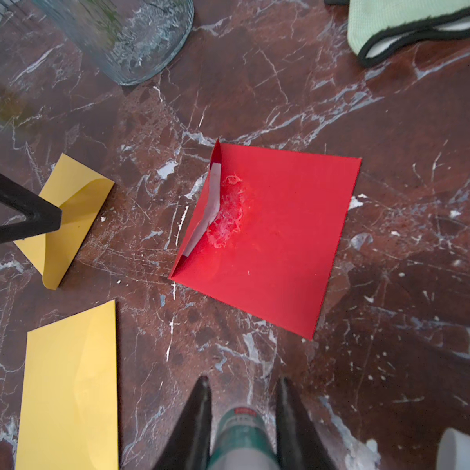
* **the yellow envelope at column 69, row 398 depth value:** 8.2in
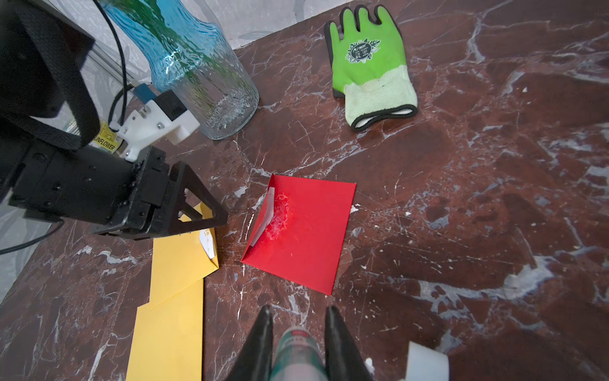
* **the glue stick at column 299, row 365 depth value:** 2.5in
